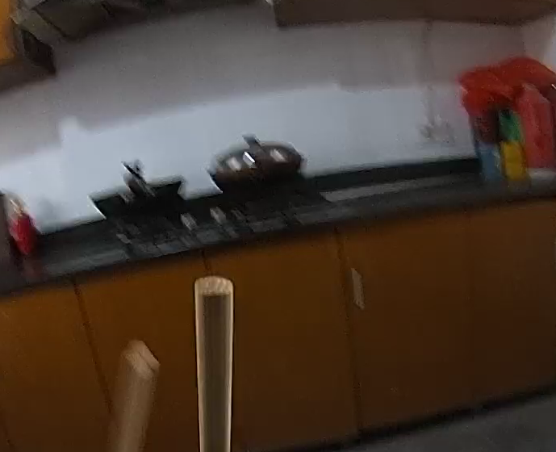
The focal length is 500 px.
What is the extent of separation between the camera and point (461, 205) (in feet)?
4.734

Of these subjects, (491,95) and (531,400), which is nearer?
(531,400)

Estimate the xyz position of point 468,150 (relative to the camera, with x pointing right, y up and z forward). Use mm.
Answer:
(811, 352, 2024)

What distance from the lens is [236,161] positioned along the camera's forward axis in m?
1.573

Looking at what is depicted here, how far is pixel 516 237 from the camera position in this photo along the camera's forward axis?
4.846 feet

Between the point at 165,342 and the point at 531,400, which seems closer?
the point at 165,342

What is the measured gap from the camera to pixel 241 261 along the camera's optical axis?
1.377 m

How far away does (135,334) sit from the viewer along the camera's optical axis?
1.355m

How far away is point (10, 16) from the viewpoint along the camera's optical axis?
55.23 inches

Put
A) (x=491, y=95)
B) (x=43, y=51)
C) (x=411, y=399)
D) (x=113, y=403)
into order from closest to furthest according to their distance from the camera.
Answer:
(x=113, y=403) < (x=411, y=399) < (x=43, y=51) < (x=491, y=95)

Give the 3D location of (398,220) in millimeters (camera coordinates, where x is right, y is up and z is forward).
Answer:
(347, 24, 1424)

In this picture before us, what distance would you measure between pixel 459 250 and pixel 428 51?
97.0cm

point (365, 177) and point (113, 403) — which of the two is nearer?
point (113, 403)

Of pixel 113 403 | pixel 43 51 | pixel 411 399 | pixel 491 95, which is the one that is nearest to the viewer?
pixel 113 403

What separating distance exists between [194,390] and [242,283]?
0.351 metres

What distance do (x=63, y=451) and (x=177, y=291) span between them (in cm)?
65.9

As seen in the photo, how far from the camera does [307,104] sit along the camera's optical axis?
192.8 centimetres

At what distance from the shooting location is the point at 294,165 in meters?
1.586

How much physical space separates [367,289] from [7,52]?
54.00 inches

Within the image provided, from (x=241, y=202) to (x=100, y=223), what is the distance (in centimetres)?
60.3

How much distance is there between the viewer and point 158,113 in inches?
73.14

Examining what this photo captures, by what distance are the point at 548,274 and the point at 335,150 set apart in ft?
3.013

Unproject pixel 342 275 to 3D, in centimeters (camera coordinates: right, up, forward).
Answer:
(18.5, -13.8, 141.9)
